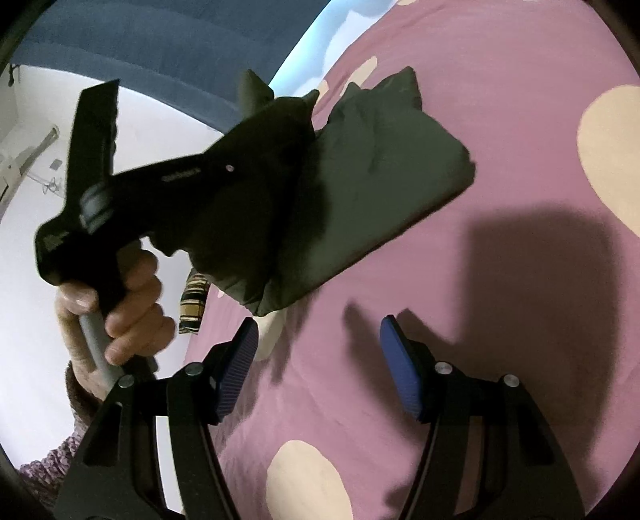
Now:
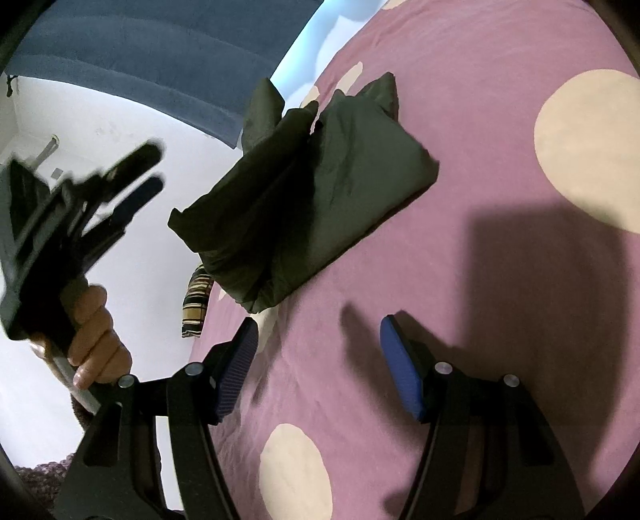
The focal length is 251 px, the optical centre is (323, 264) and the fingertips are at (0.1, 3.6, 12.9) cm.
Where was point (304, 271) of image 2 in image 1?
[318, 274]
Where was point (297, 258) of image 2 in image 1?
[308, 260]
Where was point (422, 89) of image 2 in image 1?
[448, 84]
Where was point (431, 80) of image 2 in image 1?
[458, 75]
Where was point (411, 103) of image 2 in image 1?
[437, 98]
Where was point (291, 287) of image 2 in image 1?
[301, 290]
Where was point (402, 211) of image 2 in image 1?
[434, 213]
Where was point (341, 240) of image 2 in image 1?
[365, 242]
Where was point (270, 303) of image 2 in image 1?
[276, 305]
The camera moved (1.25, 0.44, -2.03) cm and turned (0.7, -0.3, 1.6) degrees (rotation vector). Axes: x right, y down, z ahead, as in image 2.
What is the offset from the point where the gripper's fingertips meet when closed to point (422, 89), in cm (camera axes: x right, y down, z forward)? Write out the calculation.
In image 1: (448, 84)
Lens distortion: too large to triangulate
Depth by eye ≈ 16.7 cm
Right of the camera ≈ 8.7 cm
Down from the camera ≈ -15.4 cm
From the fingertips = (right, down, depth) − fingertips = (8.7, -15.4, 16.7) − (0.1, 3.6, 12.9) = (8.6, -19.0, 3.8) cm
Is that point where the fingertips would close? no
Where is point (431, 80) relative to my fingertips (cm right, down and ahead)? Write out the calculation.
In image 1: (458, 75)
Lens distortion: too large to triangulate
Depth by eye ≈ 15.8 cm
Right of the camera ≈ 9.4 cm
Down from the camera ≈ -16.1 cm
From the fingertips = (right, down, depth) − fingertips = (9.4, -16.1, 15.8) − (0.1, 3.6, 12.9) = (9.3, -19.7, 2.9) cm
Is that point where the fingertips would close? no
